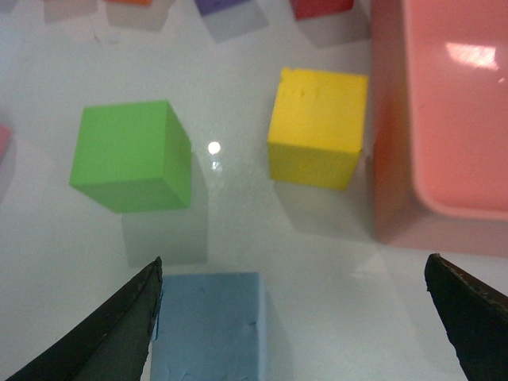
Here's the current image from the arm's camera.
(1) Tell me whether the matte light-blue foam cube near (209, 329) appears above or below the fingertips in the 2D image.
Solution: In the 2D image, the matte light-blue foam cube near (209, 329) is below the fingertips.
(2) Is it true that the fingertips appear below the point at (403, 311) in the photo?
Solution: No.
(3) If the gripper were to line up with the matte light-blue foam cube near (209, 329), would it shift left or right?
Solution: Left for the matte light-blue foam cube near (209, 329).
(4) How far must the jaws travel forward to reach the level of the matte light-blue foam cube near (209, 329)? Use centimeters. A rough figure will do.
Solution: Still 3 centimeters.
